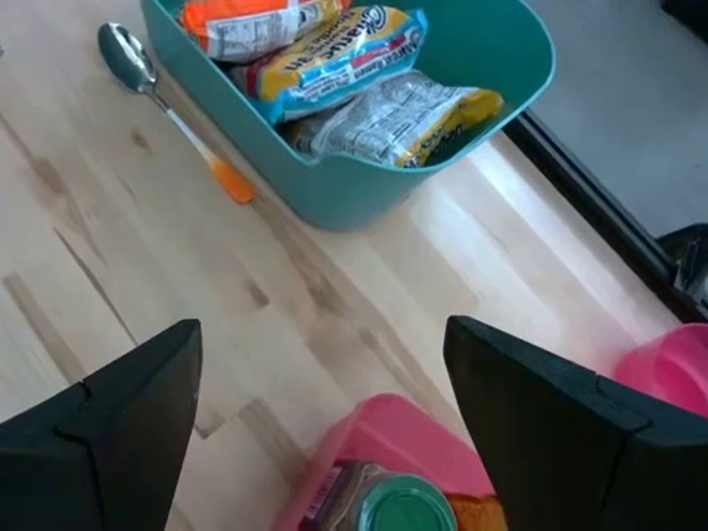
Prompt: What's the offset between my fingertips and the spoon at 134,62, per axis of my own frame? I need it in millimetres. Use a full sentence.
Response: Your fingertips get to the spoon at 134,62 if you move the hand 126 millimeters to the left, 70 millimeters up and 286 millimeters forward.

